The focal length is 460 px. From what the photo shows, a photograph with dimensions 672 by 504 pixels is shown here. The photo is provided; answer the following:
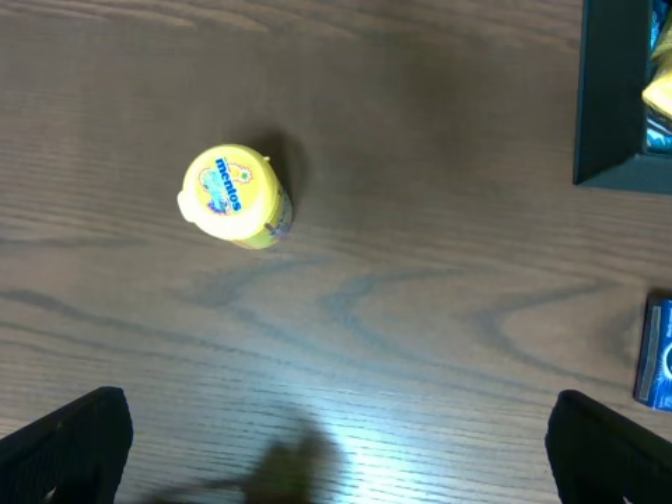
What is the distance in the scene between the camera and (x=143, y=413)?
0.343 metres

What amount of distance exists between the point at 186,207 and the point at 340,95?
0.540ft

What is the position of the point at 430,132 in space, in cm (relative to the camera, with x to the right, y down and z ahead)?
(7.4, -9.4, 35.6)

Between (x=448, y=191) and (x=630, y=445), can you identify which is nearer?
(x=630, y=445)

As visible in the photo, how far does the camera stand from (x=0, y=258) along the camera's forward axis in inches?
14.07

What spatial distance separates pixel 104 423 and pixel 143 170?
0.310 metres

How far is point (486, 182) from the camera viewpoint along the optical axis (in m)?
0.350

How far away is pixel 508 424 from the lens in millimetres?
333

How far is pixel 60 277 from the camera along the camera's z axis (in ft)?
1.163

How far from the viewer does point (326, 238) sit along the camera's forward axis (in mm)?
350

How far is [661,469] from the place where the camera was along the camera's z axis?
6.2 cm

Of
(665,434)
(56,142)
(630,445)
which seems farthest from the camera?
(56,142)

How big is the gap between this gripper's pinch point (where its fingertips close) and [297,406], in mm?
259

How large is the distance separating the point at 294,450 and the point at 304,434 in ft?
0.044

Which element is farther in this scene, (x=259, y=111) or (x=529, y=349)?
(x=259, y=111)

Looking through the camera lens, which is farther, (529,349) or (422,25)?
(422,25)

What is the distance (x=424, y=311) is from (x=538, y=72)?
209 mm

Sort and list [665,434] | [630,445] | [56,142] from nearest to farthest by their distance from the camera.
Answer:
[630,445]
[665,434]
[56,142]

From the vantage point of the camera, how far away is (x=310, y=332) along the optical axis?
0.344m

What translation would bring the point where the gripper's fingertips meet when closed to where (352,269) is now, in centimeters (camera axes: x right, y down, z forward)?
(1.3, -2.1, 25.2)

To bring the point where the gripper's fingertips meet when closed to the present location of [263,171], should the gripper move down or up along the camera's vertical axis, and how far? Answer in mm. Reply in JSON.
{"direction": "up", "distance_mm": 80}

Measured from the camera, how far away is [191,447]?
1.114 feet

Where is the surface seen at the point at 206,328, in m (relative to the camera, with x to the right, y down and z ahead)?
(-0.099, 0.058, 0.347)

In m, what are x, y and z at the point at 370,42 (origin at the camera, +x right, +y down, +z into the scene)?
(0.028, -0.168, 0.365)

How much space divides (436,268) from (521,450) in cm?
14.7

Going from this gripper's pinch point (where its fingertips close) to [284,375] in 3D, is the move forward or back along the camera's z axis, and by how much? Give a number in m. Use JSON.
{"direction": "forward", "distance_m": 0.247}

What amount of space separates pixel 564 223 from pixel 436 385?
0.157m
